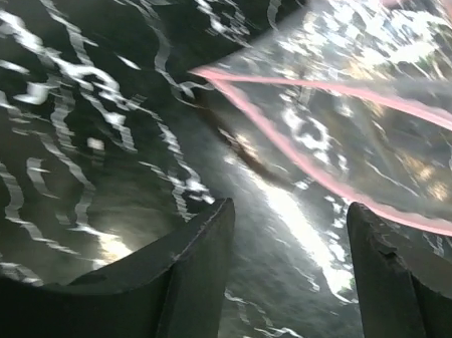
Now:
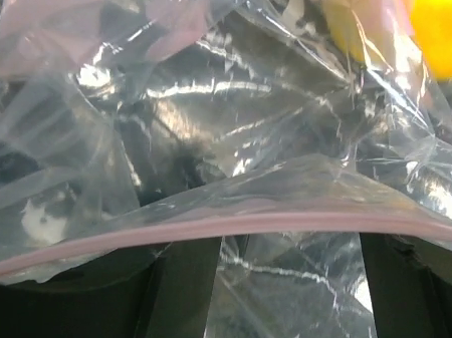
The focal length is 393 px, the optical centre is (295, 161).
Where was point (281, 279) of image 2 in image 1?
[393, 187]
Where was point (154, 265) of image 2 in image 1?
on the gripper
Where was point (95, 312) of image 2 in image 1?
on the gripper
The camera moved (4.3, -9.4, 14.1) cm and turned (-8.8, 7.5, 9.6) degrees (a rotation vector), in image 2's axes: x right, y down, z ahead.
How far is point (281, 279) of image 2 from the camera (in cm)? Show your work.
Same point in image 1: (393, 187)
Lens distortion: small
Corrected for the turn = (393, 187) rotated by (8.8, -7.5, -9.6) degrees = (338, 115)
Parallax in y = 115 - 279 = -164 px
Pixels from centre = 115 - 161 = -46 px
Depth = (focal length * move down - pixels from centre * move ahead) / parallax = (393 * (-9.4) - (-46) * 14.1) / (-164) = (-3694.2 - (-648.6)) / (-164) = -3045.6 / (-164) = 18.6 cm
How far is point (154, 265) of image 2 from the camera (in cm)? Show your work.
Same point in image 1: it moves with the camera, so can't triangulate
Depth ~ 8.3 cm
